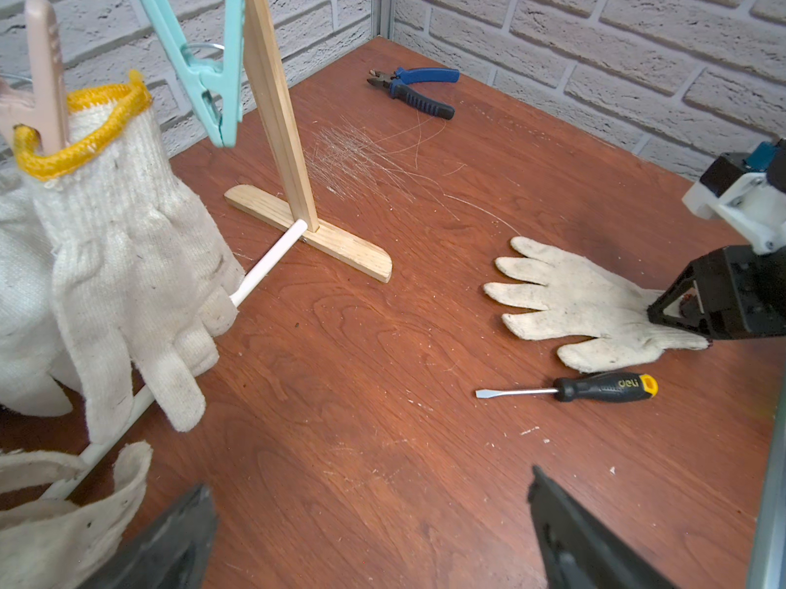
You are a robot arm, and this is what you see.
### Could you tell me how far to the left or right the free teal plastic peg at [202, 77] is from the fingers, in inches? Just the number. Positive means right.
-3.4

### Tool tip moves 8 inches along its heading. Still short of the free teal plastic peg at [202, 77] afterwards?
No.

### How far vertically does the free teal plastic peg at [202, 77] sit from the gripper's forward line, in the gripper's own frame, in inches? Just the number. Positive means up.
+4.3

